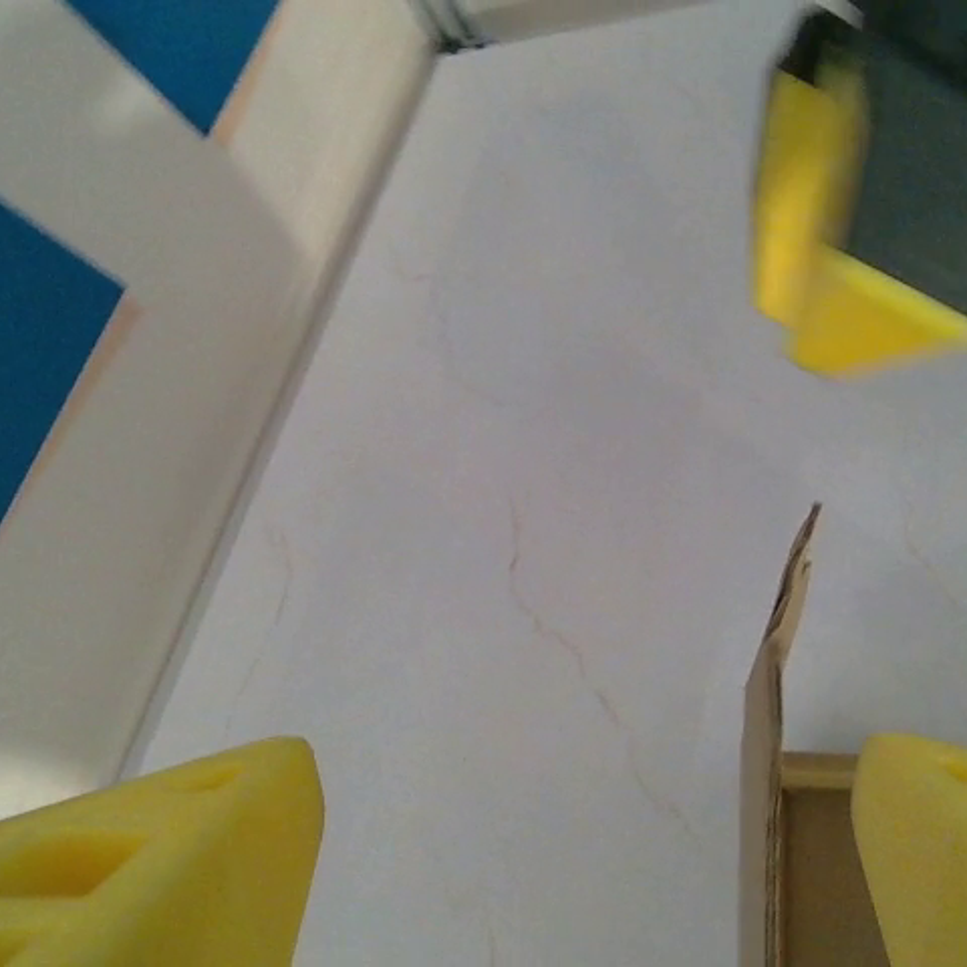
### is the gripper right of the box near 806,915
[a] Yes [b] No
b

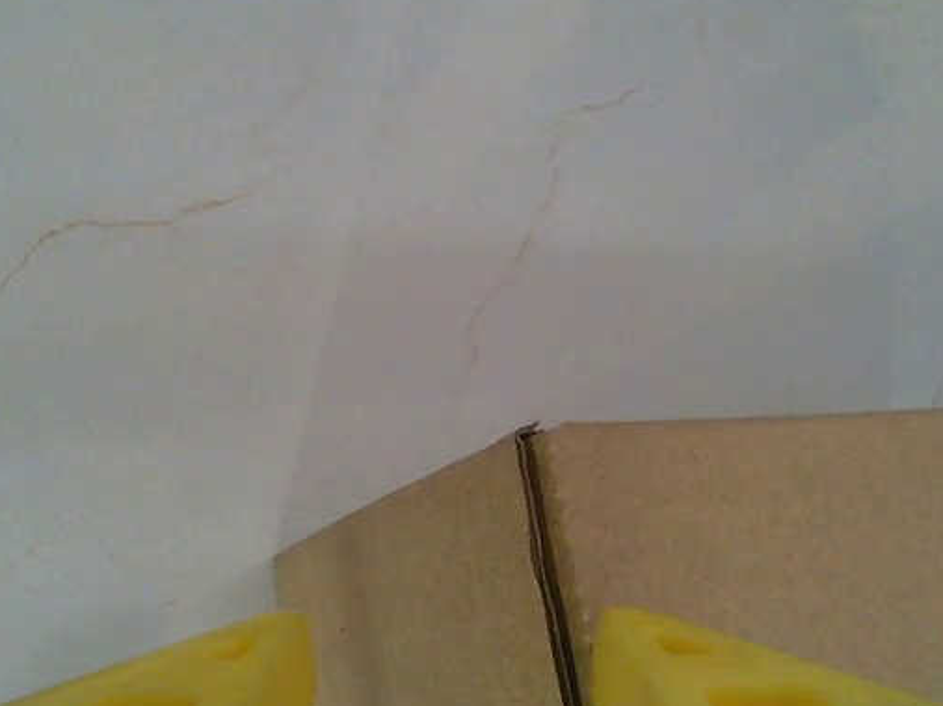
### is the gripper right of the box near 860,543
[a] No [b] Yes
a

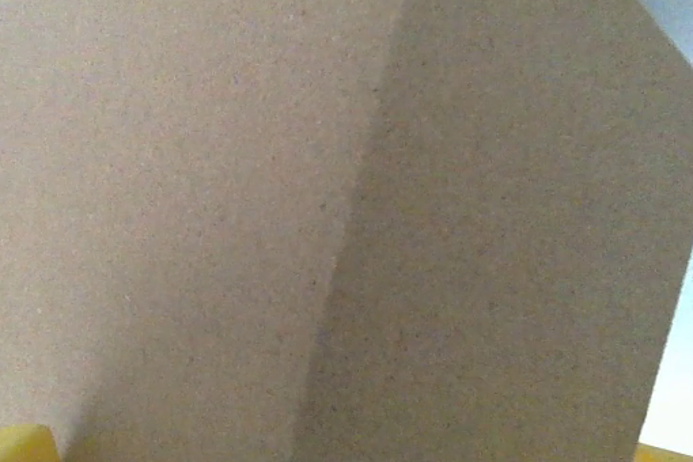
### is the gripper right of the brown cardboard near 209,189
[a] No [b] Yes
b

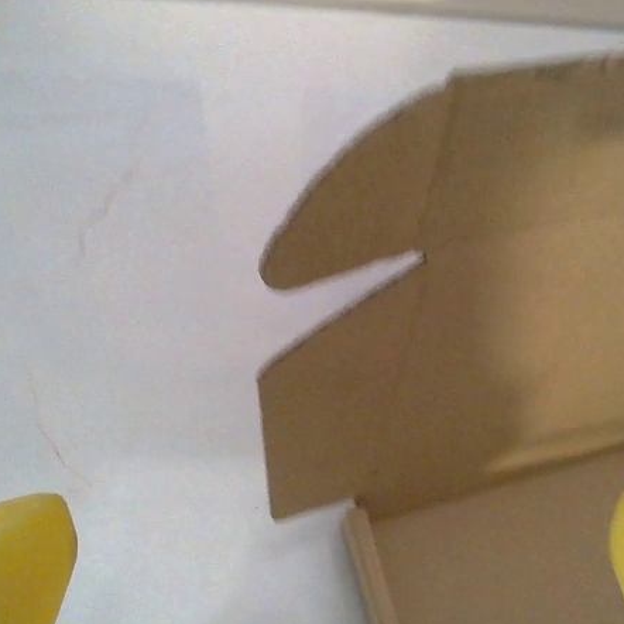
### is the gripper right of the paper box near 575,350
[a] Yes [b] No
b

